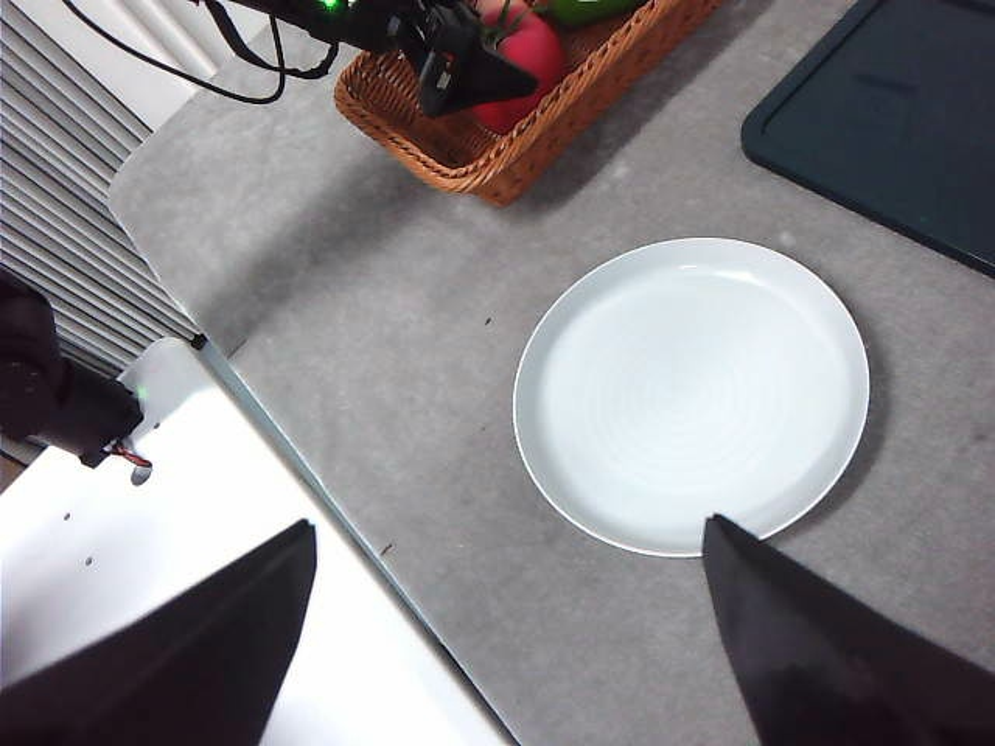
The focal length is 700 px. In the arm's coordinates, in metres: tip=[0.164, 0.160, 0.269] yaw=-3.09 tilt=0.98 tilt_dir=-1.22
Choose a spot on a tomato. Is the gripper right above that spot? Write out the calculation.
Tomato: at (529, 64)
Spot straight below the gripper: (724, 704)
Offset right in the picture ≈ -0.055 m
Offset up in the picture ≈ 0.366 m
Picture right, in the arm's axes = (cos(yaw), sin(yaw)) = (cos(-3.09), sin(-3.09)) = (-0.999, -0.052)
Picture up, in the arm's axes = (-sin(yaw), cos(yaw)) = (0.052, -0.999)
Move = offset right · picture right + offset up · picture up = -0.055 · (-0.999, -0.052) + 0.366 · (0.052, -0.999) = (0.074, -0.363) m
New position = tip + move = (0.164, 0.160) + (0.074, -0.363) = (0.238, -0.203) m
Distance to move = √(0.074² + (-0.363)²) = 0.370 m
Lined up (within 0.02 m)? 0.370 ≥ 0.02, so no
